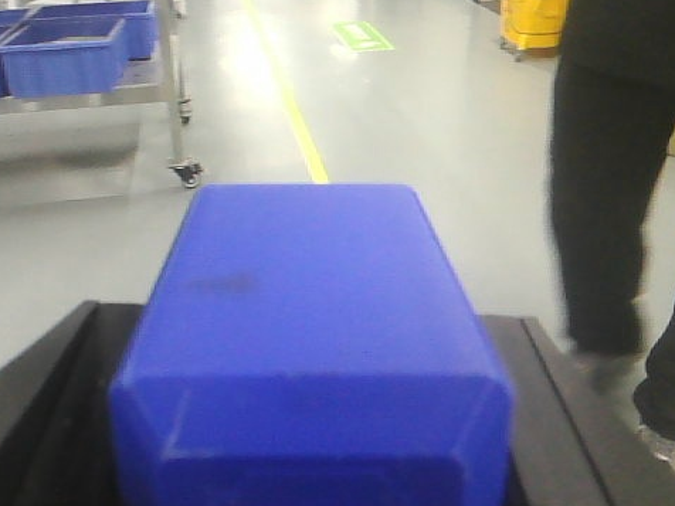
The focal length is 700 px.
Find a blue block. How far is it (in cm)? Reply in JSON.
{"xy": [312, 384], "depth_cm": 7.2}
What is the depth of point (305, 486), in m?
0.068
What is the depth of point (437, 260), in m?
0.095
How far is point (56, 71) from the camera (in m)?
2.165
